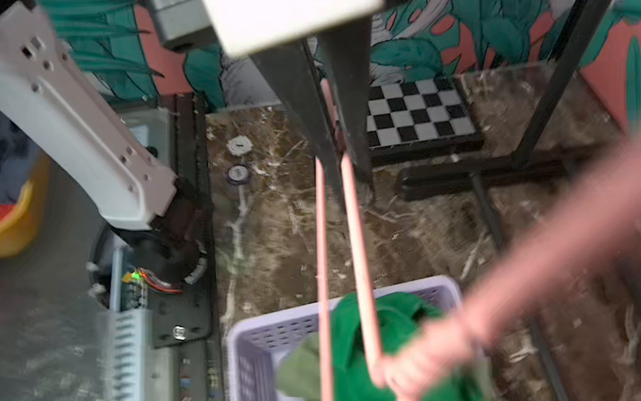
At what distance from the camera does point (203, 358) appear? [mm] About 519 mm
If I'm looking through this camera, how far away is point (85, 271)? [mm] About 582 mm
From the camera, how far is point (129, 358)? [mm] About 520 mm
Give an estimate of the distance between point (129, 358) and point (263, 256). [mm] About 191 mm
Is point (29, 106) at less than 700 mm from the camera? Yes or no? Yes
Q: distance between point (29, 106) and point (493, 88)? [mm] About 698 mm
So how far away from us is point (493, 88) in this picture? [mm] About 753 mm
